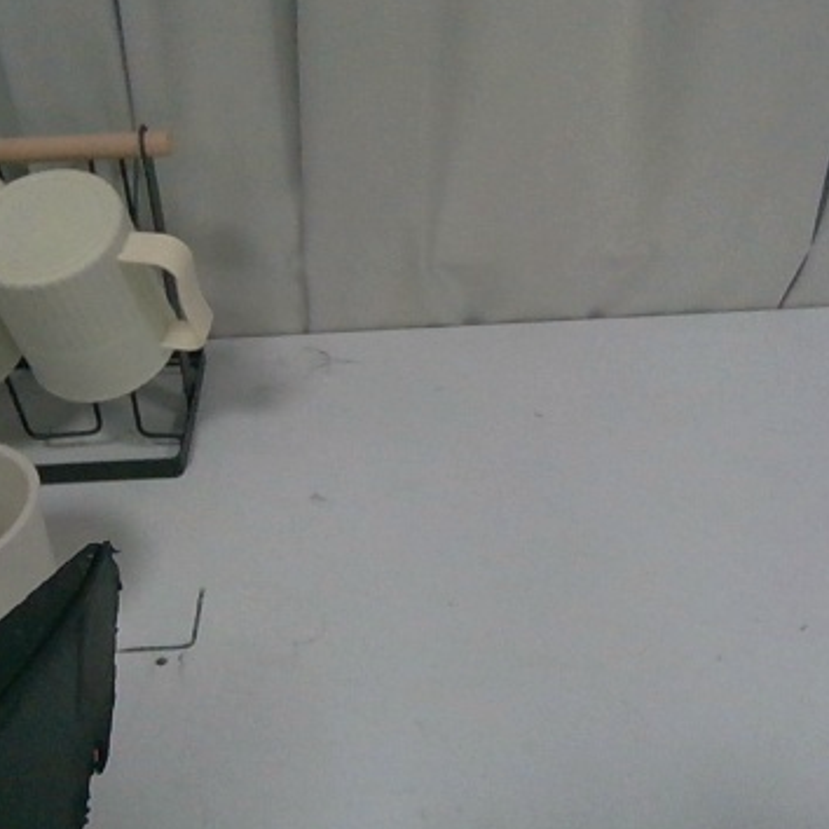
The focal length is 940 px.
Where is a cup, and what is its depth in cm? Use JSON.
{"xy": [59, 258], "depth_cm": 42.0}
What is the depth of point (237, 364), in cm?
62.4
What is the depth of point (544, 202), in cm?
59.1
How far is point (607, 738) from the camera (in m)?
0.373
